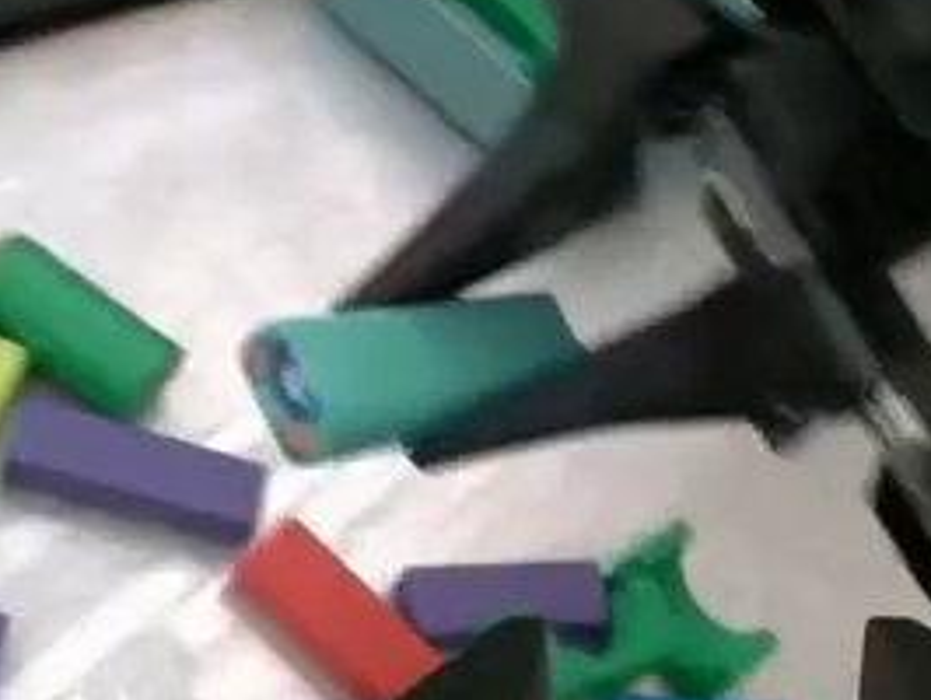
object width the teal block: 2.3 centimetres
the teal block depth estimate: 20.7 centimetres
